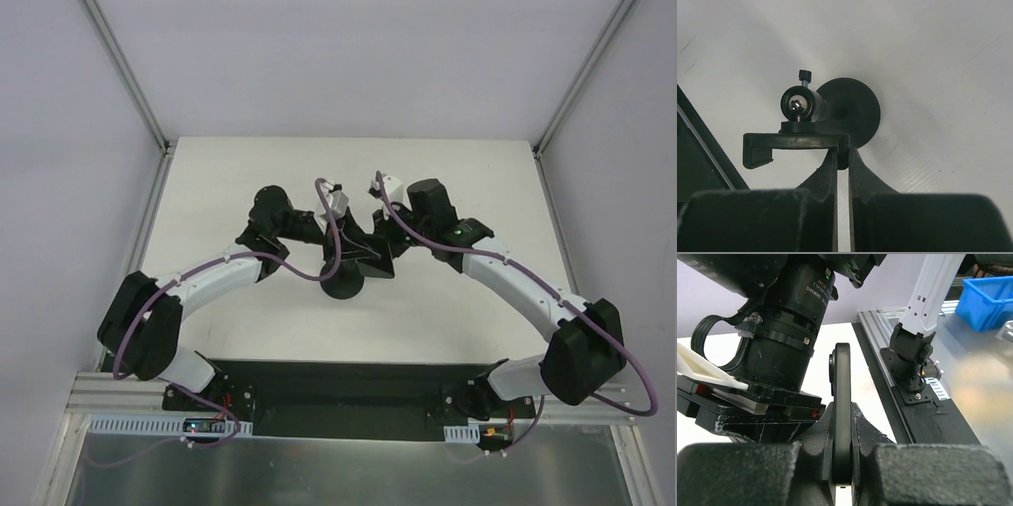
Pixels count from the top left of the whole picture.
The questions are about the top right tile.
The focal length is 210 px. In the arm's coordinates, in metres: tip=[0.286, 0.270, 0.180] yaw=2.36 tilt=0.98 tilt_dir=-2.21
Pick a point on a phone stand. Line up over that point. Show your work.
Phone stand: at (850, 111)
Going straight down, the gripper lands at: (867, 148)
Error right in the image ≈ -0.023 m
Error up in the image ≈ 0.056 m
Image right, in the arm's axes = (cos(yaw), sin(yaw)) = (cos(2.36), sin(2.36)) = (-0.710, 0.704)
Image up, in the arm's axes = (-sin(yaw), cos(yaw)) = (-0.704, -0.710)
Move = error right * image right + error up * image up = -0.023 * (-0.710, 0.704) + 0.056 * (-0.704, -0.710) = (-0.023, -0.056) m
Goal = tip + move = (0.286, 0.270) + (-0.023, -0.056) = (0.263, 0.214) m
Distance to move = sqrt((-0.023)^2 + (-0.056)^2) = 0.061 m
Already lined up (within 0.02 m)? 0.061 >= 0.02, so no
